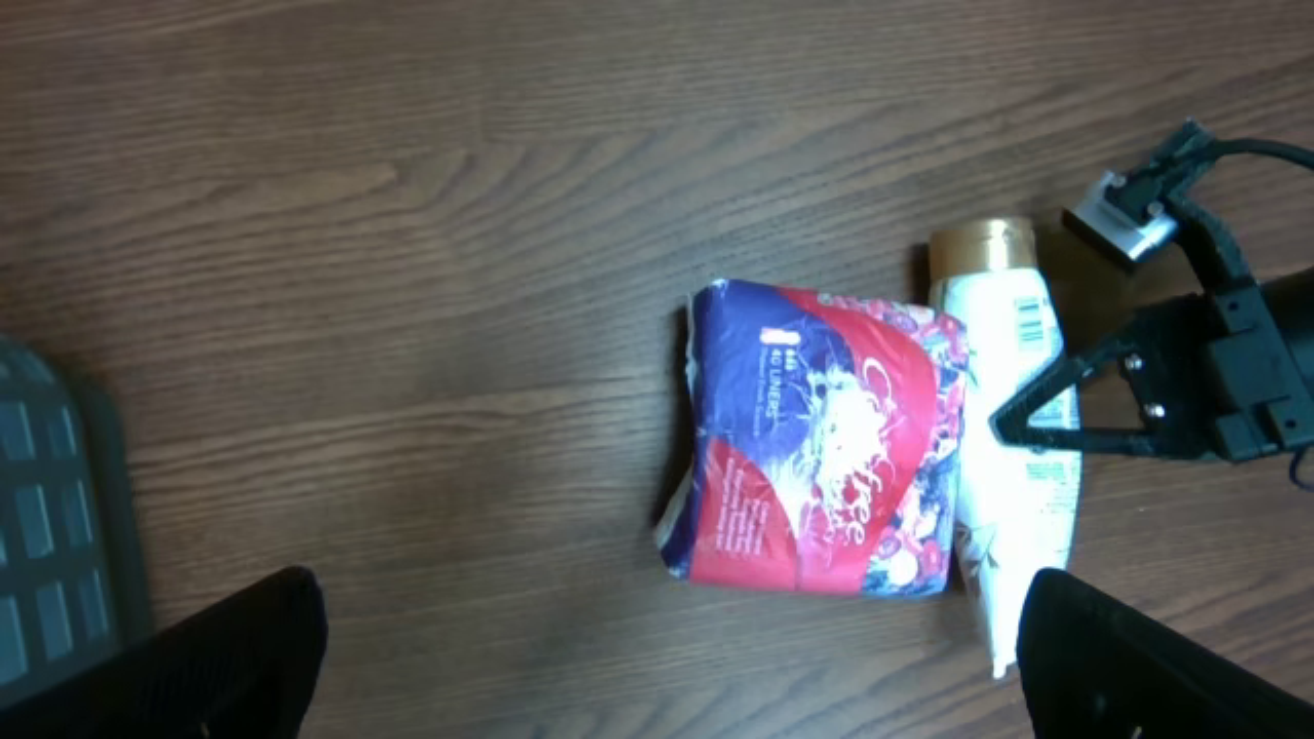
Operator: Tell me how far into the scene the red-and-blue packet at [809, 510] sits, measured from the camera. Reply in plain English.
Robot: The red-and-blue packet at [809, 510] lies at roughly 0.280 metres from the camera.
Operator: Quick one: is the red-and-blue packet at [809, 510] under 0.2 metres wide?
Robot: Yes
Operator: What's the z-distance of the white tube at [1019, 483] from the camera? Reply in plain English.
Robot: The white tube at [1019, 483] lies at roughly 0.310 metres from the camera.
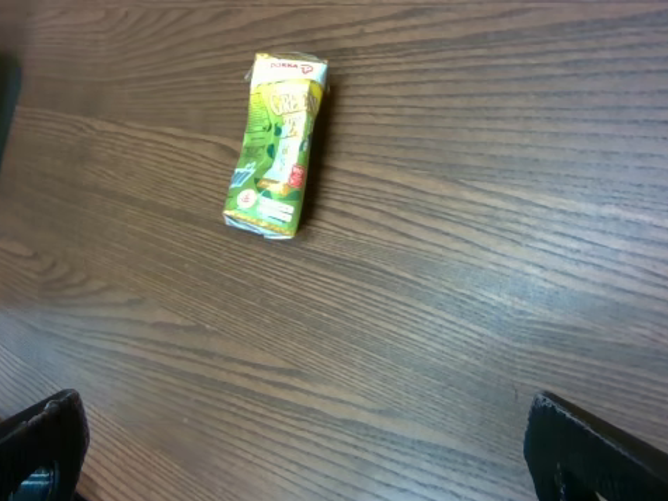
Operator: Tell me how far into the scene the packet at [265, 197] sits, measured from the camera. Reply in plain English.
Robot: The packet at [265, 197] lies at roughly 0.324 metres from the camera.
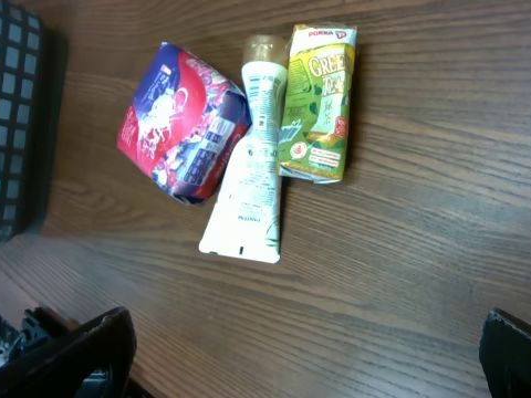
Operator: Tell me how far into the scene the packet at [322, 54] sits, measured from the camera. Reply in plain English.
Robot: The packet at [322, 54] lies at roughly 0.294 metres from the camera.
